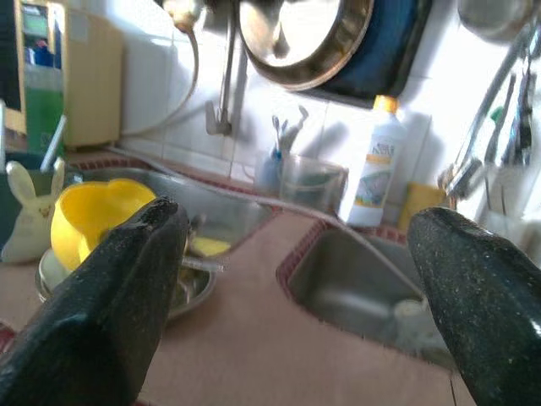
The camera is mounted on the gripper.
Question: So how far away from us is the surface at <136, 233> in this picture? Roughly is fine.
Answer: 7 cm

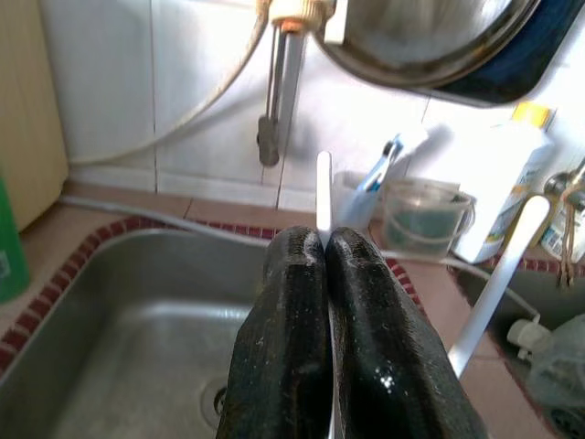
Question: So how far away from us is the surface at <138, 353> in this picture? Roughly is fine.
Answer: 50 cm

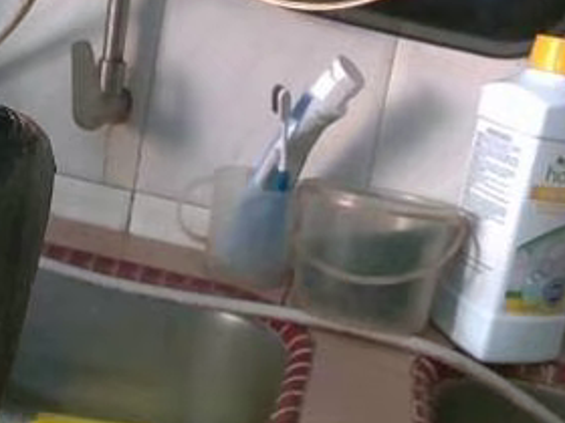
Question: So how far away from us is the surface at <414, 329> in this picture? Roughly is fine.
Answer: 58 cm

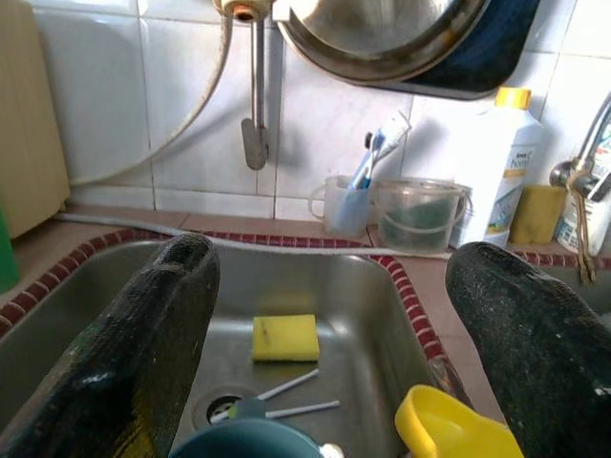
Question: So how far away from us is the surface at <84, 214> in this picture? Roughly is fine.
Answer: 57 cm

